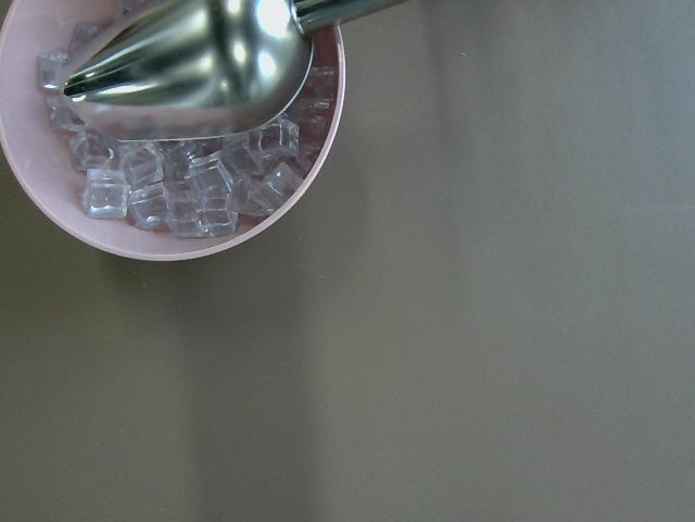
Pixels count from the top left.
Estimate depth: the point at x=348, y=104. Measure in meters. 0.367 meters.
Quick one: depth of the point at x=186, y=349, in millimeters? 371 millimeters.
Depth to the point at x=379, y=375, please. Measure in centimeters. 36.2 centimeters.
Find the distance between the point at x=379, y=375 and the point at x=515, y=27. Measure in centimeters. 26.8 centimeters.
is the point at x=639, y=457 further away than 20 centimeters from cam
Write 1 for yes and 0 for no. 1
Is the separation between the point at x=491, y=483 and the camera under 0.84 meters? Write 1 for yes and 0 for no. 1
